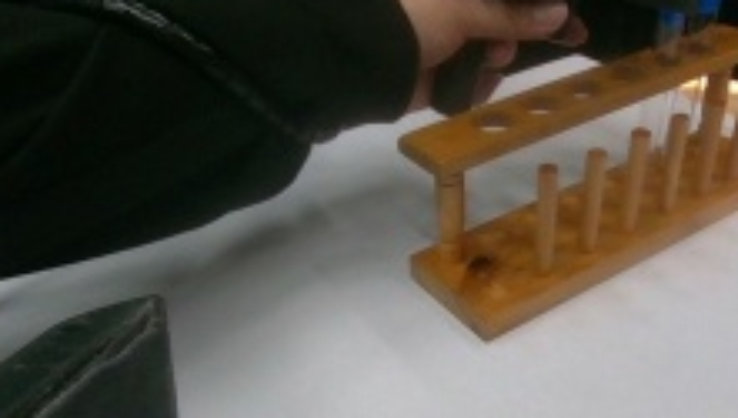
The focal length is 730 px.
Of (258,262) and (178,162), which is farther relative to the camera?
(258,262)

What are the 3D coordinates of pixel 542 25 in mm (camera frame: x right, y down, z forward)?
(93, -97, 389)

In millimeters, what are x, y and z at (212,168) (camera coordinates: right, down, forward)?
(-67, -17, 329)

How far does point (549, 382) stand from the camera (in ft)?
1.028

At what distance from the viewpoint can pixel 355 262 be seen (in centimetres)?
41.2

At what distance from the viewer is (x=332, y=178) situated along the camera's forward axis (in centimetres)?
49.6

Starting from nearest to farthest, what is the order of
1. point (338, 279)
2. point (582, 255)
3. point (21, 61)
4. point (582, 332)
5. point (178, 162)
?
point (21, 61)
point (178, 162)
point (582, 332)
point (582, 255)
point (338, 279)

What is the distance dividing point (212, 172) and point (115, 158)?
1.66 inches

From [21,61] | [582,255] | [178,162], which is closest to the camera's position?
[21,61]

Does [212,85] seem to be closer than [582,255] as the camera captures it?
Yes

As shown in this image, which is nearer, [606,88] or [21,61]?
[21,61]

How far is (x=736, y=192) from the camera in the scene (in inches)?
15.84

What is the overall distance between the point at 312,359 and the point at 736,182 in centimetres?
26.7

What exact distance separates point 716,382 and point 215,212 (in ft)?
0.782

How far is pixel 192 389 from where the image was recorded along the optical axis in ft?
1.116

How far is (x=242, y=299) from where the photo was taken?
39.4 centimetres

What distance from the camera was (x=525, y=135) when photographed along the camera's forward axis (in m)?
0.344

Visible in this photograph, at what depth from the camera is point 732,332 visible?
32.6 centimetres

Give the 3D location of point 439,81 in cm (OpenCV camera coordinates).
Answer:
(3.9, -6.8, 39.9)

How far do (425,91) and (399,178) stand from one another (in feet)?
0.313

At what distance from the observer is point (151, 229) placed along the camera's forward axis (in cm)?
32.8

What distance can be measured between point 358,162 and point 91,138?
0.787 feet

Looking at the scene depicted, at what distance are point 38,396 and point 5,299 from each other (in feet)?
1.288
